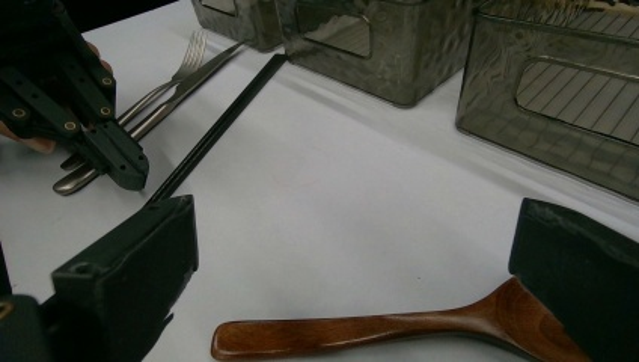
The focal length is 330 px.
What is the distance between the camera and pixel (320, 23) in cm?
26.1

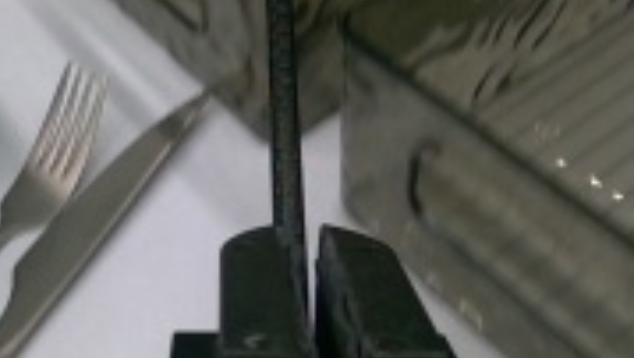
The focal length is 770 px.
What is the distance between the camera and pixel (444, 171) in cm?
19.9

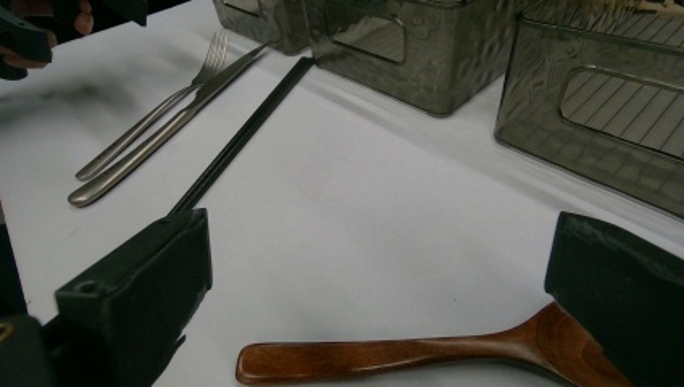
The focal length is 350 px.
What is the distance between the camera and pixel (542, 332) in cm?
13.1

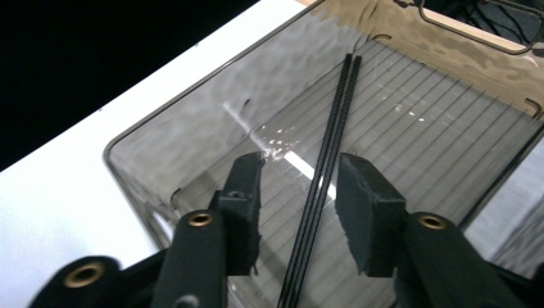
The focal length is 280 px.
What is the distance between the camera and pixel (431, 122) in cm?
21.7

